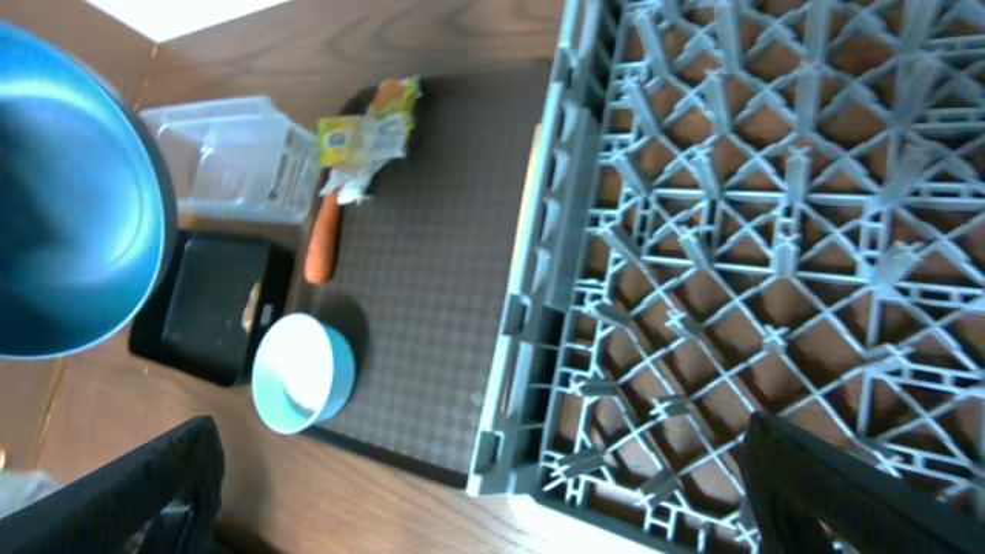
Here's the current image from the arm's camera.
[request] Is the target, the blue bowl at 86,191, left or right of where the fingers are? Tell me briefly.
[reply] Hmm, left.
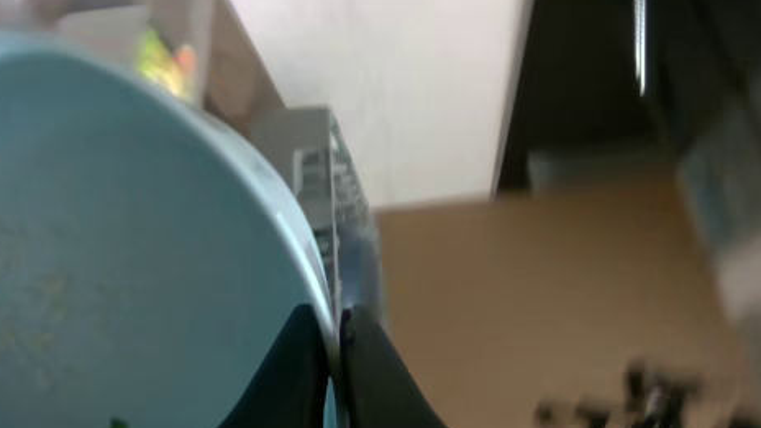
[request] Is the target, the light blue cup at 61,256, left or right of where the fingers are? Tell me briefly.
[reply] Hmm, left.
